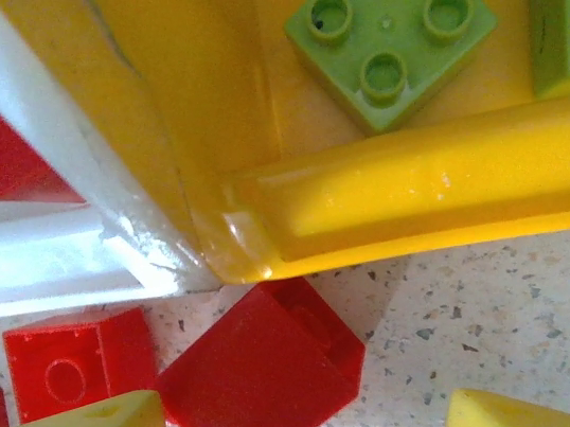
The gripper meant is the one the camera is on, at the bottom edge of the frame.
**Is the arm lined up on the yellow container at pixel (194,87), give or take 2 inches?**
No

